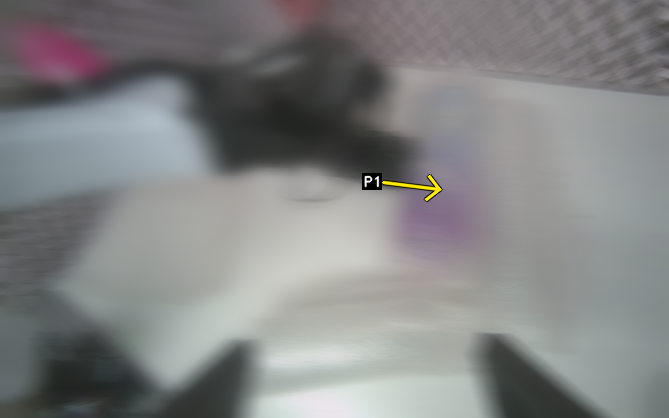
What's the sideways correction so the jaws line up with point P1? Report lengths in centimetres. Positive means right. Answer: 11.9
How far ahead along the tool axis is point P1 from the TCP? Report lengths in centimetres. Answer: 21.6
